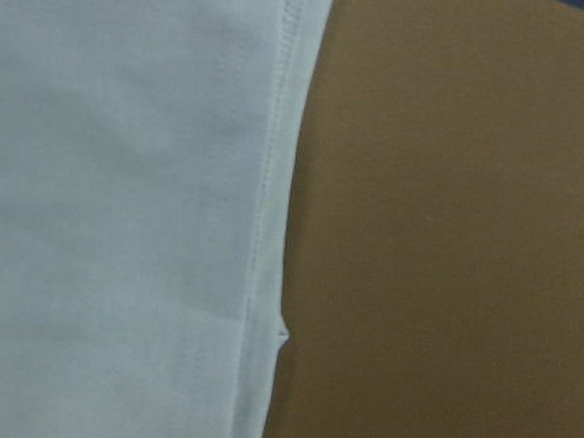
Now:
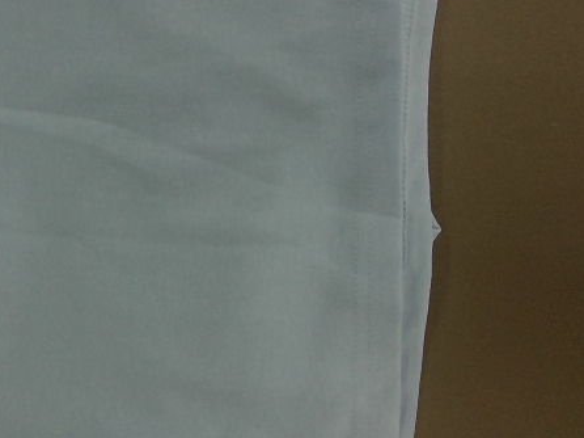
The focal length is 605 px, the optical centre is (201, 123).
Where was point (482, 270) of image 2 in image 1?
[330, 390]
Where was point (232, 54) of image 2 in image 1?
[47, 74]
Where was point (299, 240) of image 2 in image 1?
[106, 342]
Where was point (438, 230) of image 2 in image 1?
[284, 336]
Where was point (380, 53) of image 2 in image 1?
[243, 102]
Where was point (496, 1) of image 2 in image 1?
[384, 60]
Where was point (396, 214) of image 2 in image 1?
[236, 314]
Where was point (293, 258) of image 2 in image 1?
[95, 368]
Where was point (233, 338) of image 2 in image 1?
out of view
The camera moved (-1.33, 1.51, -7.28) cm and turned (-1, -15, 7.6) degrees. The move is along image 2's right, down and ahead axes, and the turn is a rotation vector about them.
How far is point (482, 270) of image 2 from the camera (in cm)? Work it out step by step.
Match in image 1: (330, 390)
Lens distortion: small
Without the rotation = (330, 390) rotated by (1, 15, -7.6) degrees = (546, 373)
Disparity in y = 373 − 270 = 103 px
Pixels from centre = 373 − 123 = 250 px
Depth = (focal length × move down − pixels from centre × move ahead) / disparity = (605 × 1.51 − 250 × (-7.28)) / 103 = (913.55 − (-1820)) / 103 = 2733.55 / 103 = 26.5 cm
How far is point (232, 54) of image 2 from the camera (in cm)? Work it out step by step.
Match in image 1: (47, 74)
Lens distortion: small
Without the rotation = (47, 74) rotated by (1, 15, -7.6) degrees = (202, 75)
Disparity in x = 202 − 232 = -30 px
Pixels from centre = 202 − 201 = 1 px
Depth = (focal length × move right − pixels from centre × move ahead) / disparity = (605 × (-1.33) − 1 × (-7.28)) / (-30) = (-804.65 − (-7.28)) / (-30) = -797.37 / (-30) = 26.6 cm
